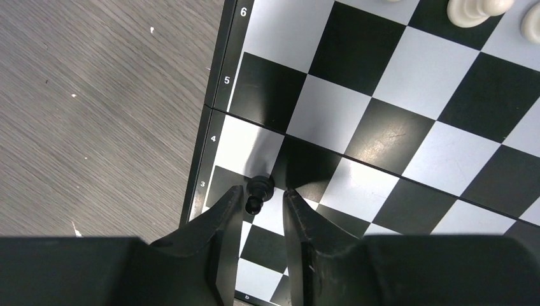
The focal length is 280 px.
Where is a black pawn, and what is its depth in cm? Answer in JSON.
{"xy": [261, 185], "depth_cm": 15.2}
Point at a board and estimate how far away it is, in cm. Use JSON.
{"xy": [374, 102], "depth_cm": 12.7}
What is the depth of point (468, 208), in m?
0.14
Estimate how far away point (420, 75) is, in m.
0.12
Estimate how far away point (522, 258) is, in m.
0.03
